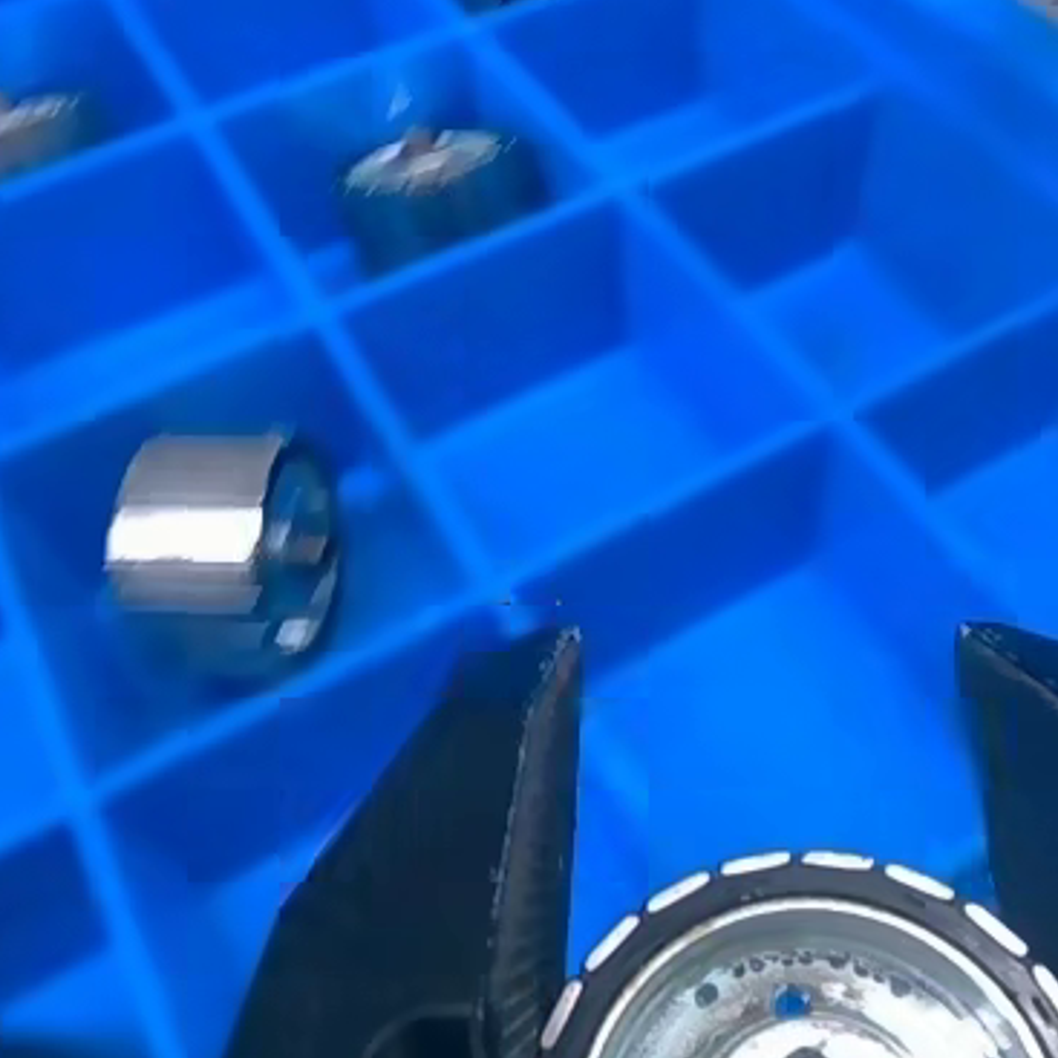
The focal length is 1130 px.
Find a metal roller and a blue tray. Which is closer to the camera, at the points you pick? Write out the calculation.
Metal roller: pixel (223, 546), depth: about 14.6 cm
Blue tray: pixel (889, 330), depth: about 20.1 cm
Comparison: 14.6 < 20.1
Closer: metal roller
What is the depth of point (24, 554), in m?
0.151
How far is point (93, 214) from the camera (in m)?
0.191
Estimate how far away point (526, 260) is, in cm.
17.7
